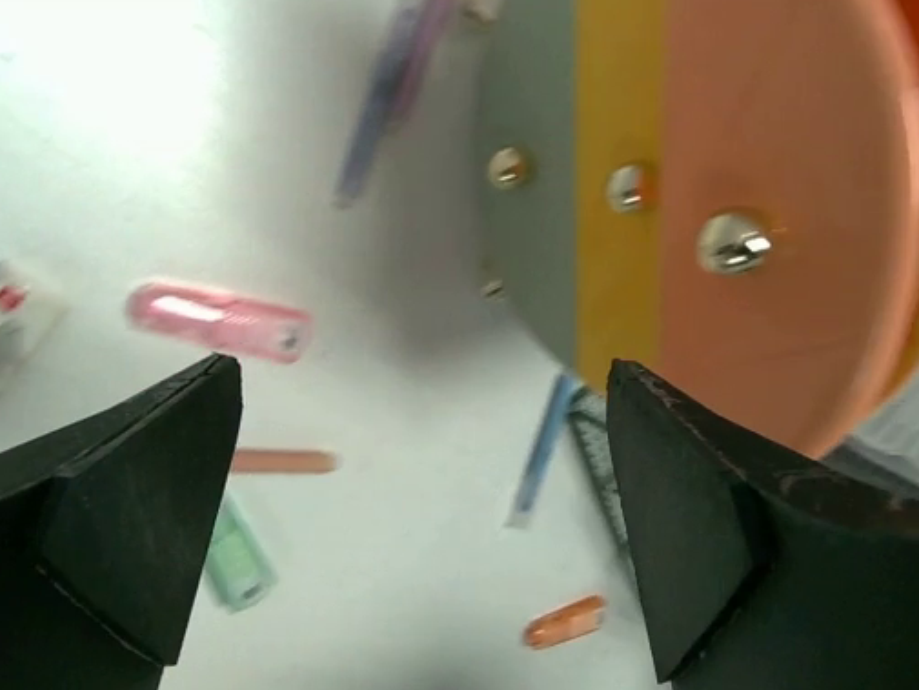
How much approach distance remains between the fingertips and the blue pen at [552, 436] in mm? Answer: Roughly 164mm
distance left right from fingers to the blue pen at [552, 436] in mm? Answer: 80mm right
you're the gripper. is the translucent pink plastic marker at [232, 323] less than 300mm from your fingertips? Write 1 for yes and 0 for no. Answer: 1
